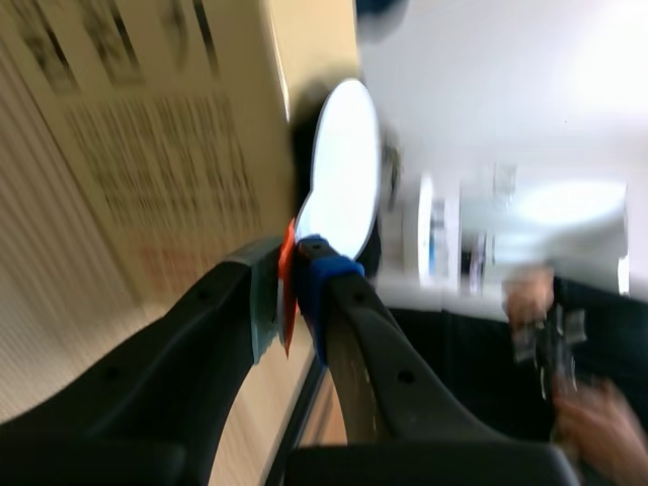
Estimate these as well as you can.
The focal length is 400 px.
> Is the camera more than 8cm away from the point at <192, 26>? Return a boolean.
true
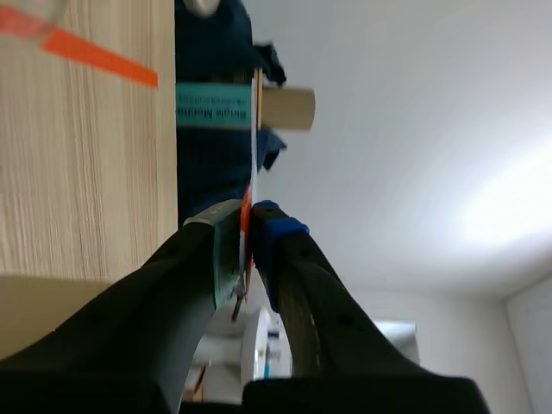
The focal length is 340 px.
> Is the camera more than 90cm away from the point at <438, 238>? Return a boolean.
true
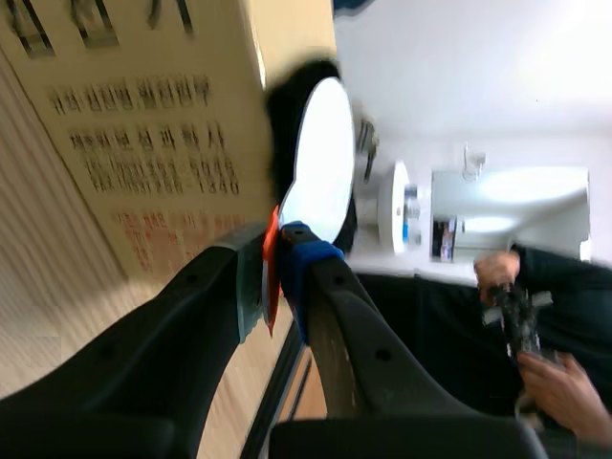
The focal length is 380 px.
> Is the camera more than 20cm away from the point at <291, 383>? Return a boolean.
true
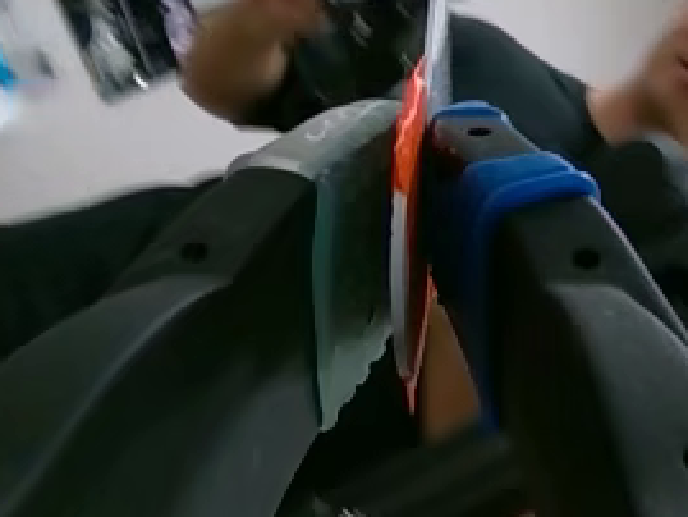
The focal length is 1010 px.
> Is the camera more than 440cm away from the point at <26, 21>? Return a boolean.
false
